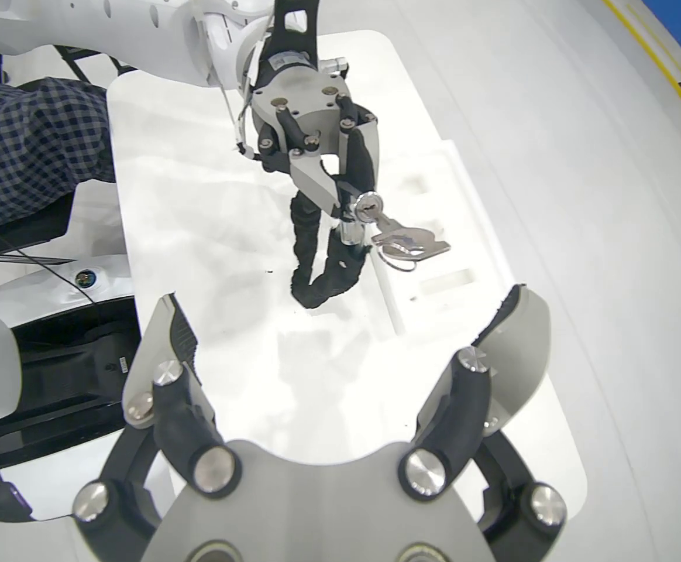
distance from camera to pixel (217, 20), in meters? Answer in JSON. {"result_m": 0.229}
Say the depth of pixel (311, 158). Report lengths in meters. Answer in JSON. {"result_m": 0.185}
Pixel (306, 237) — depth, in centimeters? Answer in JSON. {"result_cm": 23.9}
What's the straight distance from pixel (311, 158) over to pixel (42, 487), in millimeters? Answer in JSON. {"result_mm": 912}
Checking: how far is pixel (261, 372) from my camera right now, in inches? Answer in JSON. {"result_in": 16.4}
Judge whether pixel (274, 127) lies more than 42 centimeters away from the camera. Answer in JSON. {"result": false}
